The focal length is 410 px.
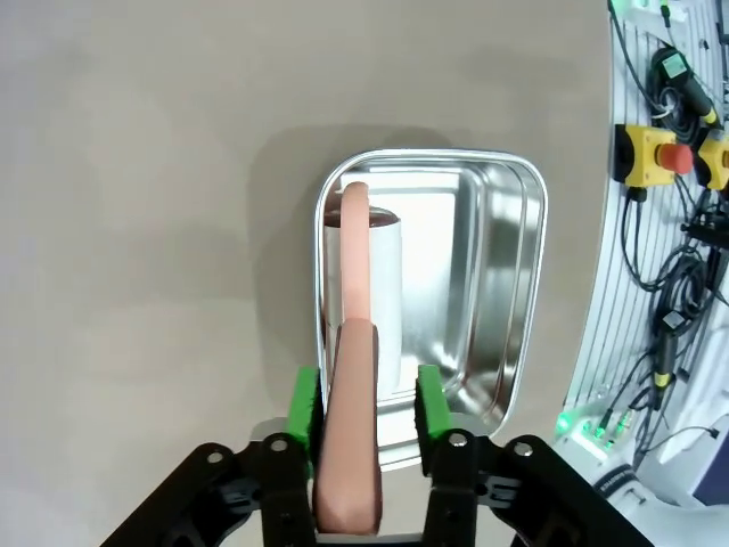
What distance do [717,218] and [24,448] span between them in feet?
3.253

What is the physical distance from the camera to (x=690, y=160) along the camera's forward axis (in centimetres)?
37.6

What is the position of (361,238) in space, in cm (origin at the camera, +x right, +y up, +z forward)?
(-0.1, 1.6, 16.3)

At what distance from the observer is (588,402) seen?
605 millimetres

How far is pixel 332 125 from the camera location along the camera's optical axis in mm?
218

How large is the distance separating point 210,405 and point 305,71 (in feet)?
0.696

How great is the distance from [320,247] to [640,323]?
649 millimetres

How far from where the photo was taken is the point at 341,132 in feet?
0.723

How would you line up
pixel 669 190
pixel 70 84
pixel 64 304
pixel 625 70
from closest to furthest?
pixel 70 84 → pixel 64 304 → pixel 625 70 → pixel 669 190

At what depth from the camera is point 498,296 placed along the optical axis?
256 mm

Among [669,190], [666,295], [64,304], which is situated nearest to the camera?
[64,304]

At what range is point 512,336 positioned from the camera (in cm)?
24.5

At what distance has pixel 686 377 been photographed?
2.268ft

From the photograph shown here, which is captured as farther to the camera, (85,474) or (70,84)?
(85,474)

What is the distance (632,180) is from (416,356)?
1.290 feet

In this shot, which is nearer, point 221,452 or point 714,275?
point 221,452

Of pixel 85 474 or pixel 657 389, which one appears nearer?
pixel 85 474

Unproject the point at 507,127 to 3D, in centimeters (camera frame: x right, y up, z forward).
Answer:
(9.5, 10.1, 24.9)

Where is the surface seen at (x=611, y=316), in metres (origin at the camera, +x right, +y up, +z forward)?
(0.381, -0.056, 0.558)

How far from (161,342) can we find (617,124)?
562 mm

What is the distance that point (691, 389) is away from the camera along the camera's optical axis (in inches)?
26.97

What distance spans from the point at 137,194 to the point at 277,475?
0.575 feet

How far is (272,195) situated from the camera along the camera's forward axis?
22.1 cm
